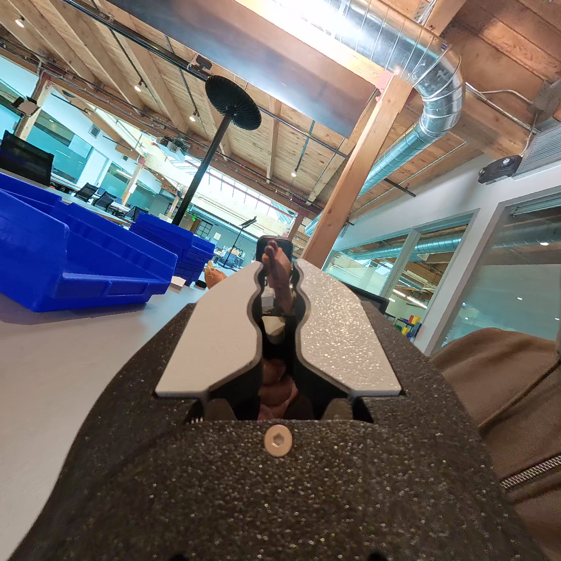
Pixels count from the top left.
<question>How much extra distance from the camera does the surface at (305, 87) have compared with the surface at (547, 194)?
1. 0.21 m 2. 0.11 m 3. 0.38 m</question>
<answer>3</answer>
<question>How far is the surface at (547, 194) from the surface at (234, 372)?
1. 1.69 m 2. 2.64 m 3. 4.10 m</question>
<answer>2</answer>
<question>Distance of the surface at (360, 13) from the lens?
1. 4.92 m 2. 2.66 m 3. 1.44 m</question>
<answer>3</answer>
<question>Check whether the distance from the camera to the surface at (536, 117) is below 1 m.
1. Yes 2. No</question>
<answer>2</answer>
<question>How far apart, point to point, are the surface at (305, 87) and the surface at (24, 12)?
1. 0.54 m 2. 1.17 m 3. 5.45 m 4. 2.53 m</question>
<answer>3</answer>
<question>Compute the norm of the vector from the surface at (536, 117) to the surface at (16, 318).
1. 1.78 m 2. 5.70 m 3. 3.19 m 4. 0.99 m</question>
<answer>3</answer>
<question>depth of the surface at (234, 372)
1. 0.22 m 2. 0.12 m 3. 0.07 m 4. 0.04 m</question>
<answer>3</answer>
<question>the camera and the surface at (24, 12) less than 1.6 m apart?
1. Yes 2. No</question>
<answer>2</answer>
